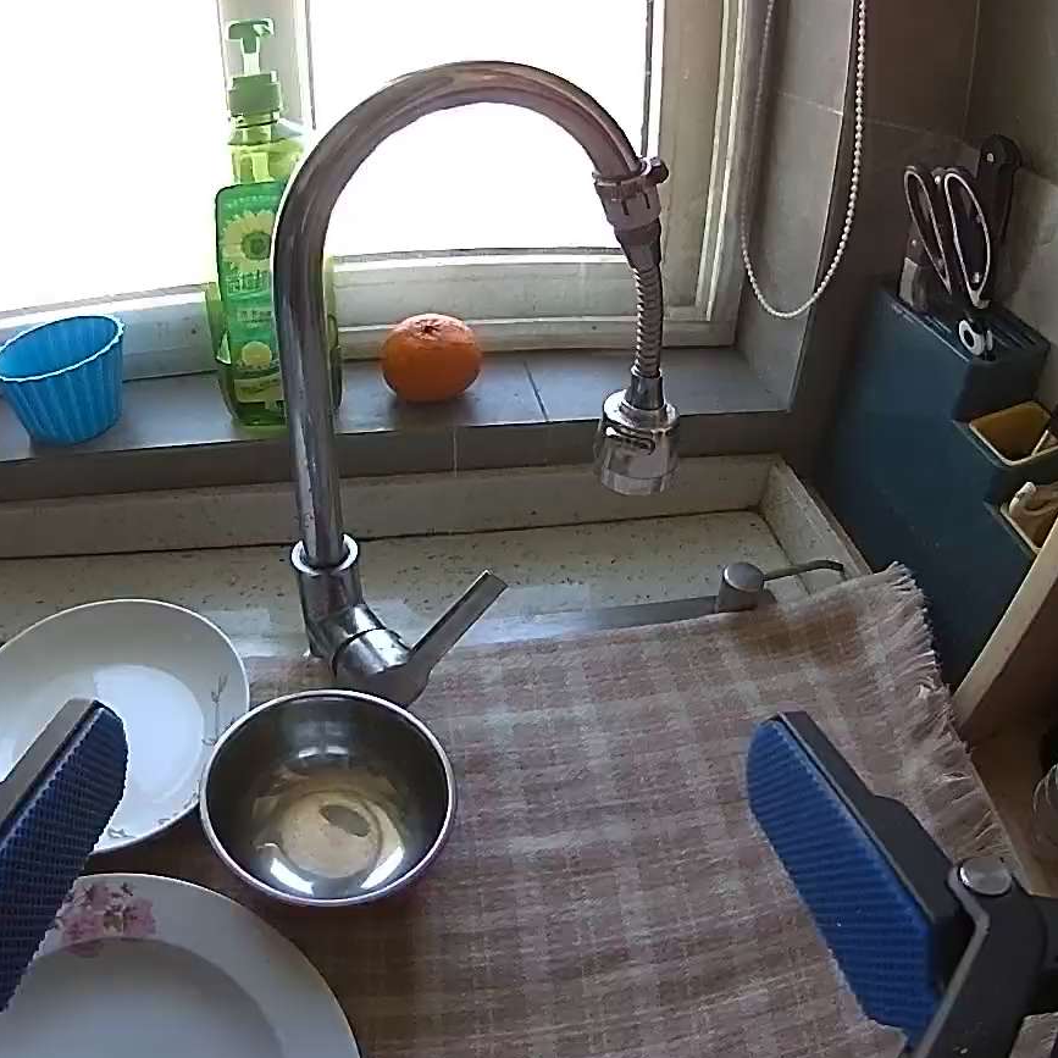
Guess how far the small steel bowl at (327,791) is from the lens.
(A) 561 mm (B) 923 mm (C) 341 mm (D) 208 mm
C
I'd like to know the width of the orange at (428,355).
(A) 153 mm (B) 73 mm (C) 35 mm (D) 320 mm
B
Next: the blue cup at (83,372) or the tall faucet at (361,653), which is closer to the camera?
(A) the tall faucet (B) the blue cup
A
